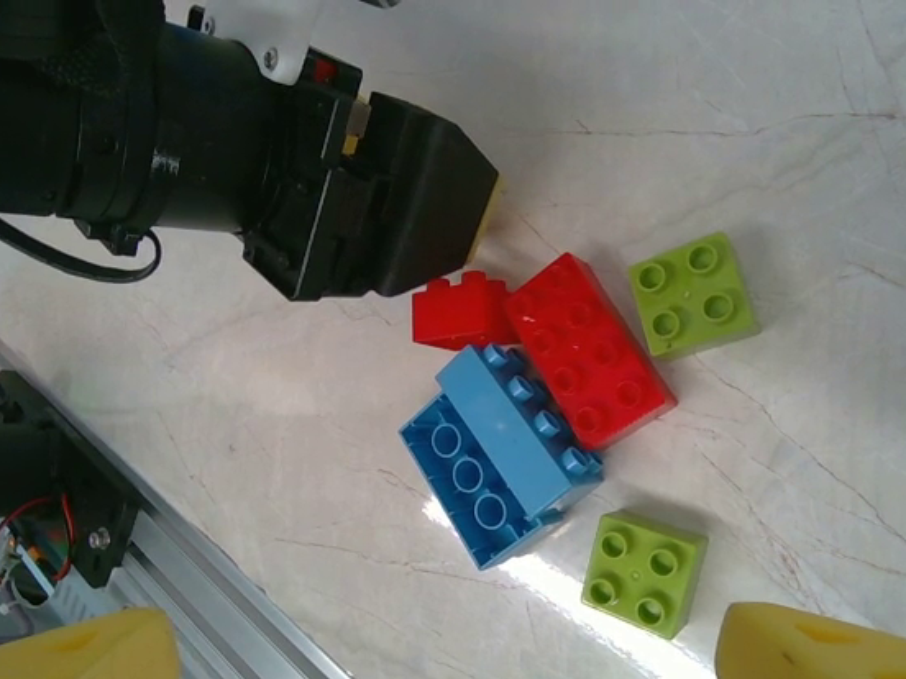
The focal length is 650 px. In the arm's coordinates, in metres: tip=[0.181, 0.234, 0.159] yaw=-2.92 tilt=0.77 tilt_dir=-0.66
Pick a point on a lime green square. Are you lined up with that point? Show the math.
Lime green square: at (693, 296)
Spot straight below the gripper: (663, 541)
Error right in the image ≈ 0.013 m
Error up in the image ≈ 0.077 m
Image right, in the arm's axes = (cos(yaw), sin(yaw)) = (cos(-2.92), sin(-2.92)) = (-0.976, -0.220)
Image up, in the arm's axes = (-sin(yaw), cos(yaw)) = (0.220, -0.976)
Move = error right × image right + error up × image up = 0.013 × (-0.976, -0.220) + 0.077 × (0.220, -0.976) = (0.004, -0.078) m
Goal = tip + move = (0.181, 0.234) + (0.004, -0.078) = (0.185, 0.156) m
Distance to move = √(0.004² + (-0.078)²) = 0.078 m
Lined up (within 0.02 m)? 0.078 ≥ 0.02, so no
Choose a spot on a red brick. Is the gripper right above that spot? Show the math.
Red brick: at (591, 346)
Spot straight below the gripper: (663, 541)
Error right in the image ≈ -0.019 m
Error up in the image ≈ 0.064 m
Image right, in the arm's axes = (cos(yaw), sin(yaw)) = (cos(-2.92), sin(-2.92)) = (-0.976, -0.220)
Image up, in the arm's axes = (-sin(yaw), cos(yaw)) = (0.220, -0.976)
Move = error right × image right + error up × image up = -0.019 × (-0.976, -0.220) + 0.064 × (0.220, -0.976) = (0.033, -0.058) m
Goal = tip + move = (0.181, 0.234) + (0.033, -0.058) = (0.214, 0.176) m
Distance to move = √(0.033² + (-0.058)²) = 0.067 m
Lined up (within 0.02 m)? 0.067 ≥ 0.02, so no
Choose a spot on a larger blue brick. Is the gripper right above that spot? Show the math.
Larger blue brick: at (493, 479)
Spot straight below the gripper: (663, 541)
Error right in the image ≈ -0.060 m
Error up in the image ≈ 0.020 m
Image right, in the arm's axes = (cos(yaw), sin(yaw)) = (cos(-2.92), sin(-2.92)) = (-0.976, -0.220)
Image up, in the arm's axes = (-sin(yaw), cos(yaw)) = (0.220, -0.976)
Move = error right × image right + error up × image up = -0.060 × (-0.976, -0.220) + 0.020 × (0.220, -0.976) = (0.063, -0.006) m
Goal = tip + move = (0.181, 0.234) + (0.063, -0.006) = (0.244, 0.228) m
Distance to move = √(0.063² + (-0.006)²) = 0.063 m
Lined up (within 0.02 m)? 0.063 ≥ 0.02, so no
